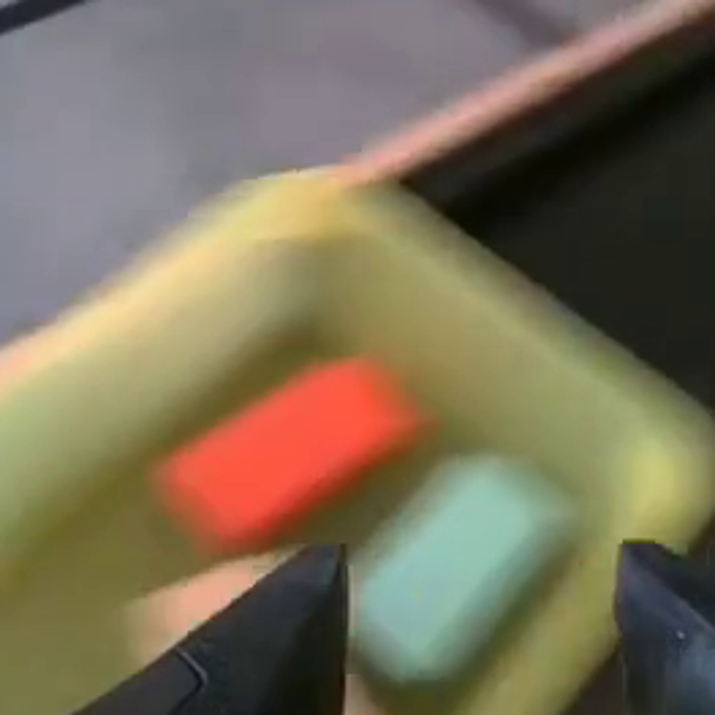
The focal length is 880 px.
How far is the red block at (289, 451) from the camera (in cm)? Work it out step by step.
Real size ≈ 3.2 cm
Edges: (259, 403), (322, 505)
Size in pixels = √((322 − 259)² + (505 − 403)²) = 120 px
Depth = focal length × real size ÷ size in pixels = 880 × 3.2 ÷ 120 = 23.5 cm
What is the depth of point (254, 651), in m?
0.073
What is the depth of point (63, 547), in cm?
23.0
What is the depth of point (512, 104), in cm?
29.9
